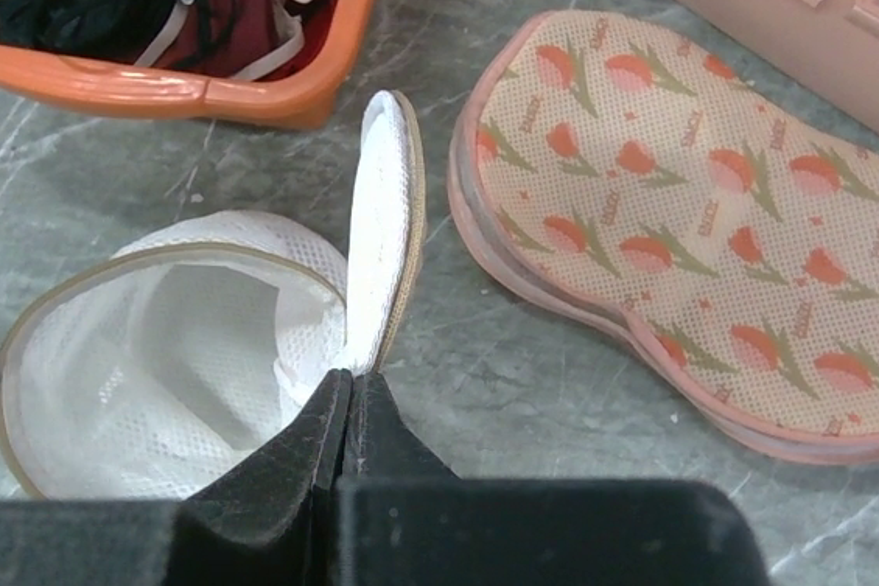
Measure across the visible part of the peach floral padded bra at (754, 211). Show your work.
Actual size ≈ 16.5 cm
Edges: (657, 368), (807, 127)
Size in the image = √((807 - 657)² + (368 - 127)²) = 284 px
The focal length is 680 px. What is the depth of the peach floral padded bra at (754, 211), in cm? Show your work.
Depth = focal length × actual size / size in the image = 680 × 16.5 / 284 = 39.5 cm
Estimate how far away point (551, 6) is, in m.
0.45
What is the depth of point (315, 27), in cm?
38.5
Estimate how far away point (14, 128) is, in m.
0.48
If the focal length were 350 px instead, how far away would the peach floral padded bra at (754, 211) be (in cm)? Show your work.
Depth = focal length × actual size / size in the image = 350 × 16.5 / 284 = 20.3 cm
